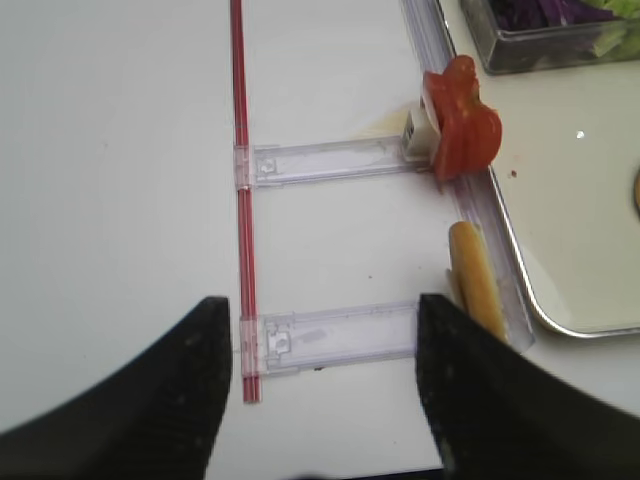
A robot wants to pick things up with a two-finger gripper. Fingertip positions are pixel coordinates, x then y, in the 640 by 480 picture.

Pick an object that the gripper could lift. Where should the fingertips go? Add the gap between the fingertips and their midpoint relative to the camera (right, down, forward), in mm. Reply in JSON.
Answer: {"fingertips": [[382, 122], [491, 101]], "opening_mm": 86, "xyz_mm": [88, -79, 373]}

